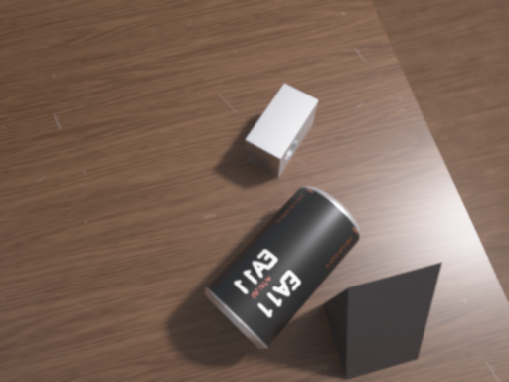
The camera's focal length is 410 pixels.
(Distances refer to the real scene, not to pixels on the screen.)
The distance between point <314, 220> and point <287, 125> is 9.8 centimeters.
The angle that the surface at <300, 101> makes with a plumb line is 90°.
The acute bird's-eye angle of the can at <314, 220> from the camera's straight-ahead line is 45°.
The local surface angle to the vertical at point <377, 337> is 29°.
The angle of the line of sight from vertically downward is 20°.
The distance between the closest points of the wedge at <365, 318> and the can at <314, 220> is 1.2 centimeters.
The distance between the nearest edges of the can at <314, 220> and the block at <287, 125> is 2.9 centimeters.
